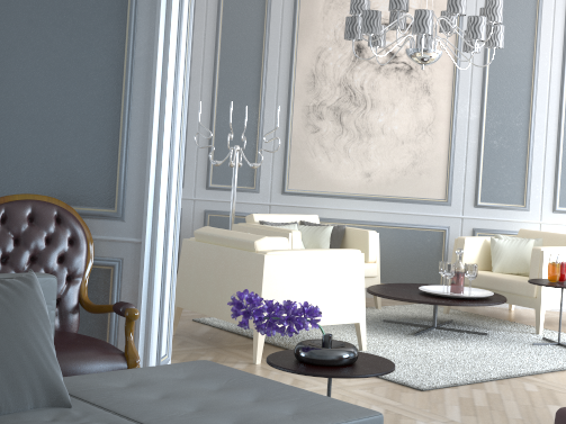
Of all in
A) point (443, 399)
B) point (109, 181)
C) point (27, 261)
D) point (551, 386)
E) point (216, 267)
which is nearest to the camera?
point (27, 261)

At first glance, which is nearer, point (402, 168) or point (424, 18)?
point (424, 18)

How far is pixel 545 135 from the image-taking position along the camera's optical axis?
24.1 feet

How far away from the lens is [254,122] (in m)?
7.67

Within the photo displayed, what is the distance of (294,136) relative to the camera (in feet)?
25.0

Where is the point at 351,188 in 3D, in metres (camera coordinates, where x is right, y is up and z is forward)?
(0.52, 0.18, 7.58)

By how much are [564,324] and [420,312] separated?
3.27 feet

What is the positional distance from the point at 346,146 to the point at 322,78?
0.55 metres

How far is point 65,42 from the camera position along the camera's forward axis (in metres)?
4.08

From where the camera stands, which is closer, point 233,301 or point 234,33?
point 233,301

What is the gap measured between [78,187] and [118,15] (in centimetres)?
71

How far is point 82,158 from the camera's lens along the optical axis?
13.4 feet

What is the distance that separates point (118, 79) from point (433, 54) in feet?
8.37

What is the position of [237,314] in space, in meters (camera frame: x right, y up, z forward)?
(-0.14, -0.32, 3.15)

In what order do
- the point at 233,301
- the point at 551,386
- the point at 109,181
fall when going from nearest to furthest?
the point at 233,301, the point at 109,181, the point at 551,386

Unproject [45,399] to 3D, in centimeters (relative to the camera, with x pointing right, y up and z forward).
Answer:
(-59, -46, 257)

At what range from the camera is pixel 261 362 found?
5.05 metres

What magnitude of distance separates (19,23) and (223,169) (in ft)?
12.1

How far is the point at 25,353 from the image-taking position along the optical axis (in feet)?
8.34

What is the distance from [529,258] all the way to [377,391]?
8.65 ft

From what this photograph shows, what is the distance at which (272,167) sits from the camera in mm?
7672

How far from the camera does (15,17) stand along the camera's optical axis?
162 inches

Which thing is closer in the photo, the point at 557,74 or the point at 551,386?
the point at 551,386
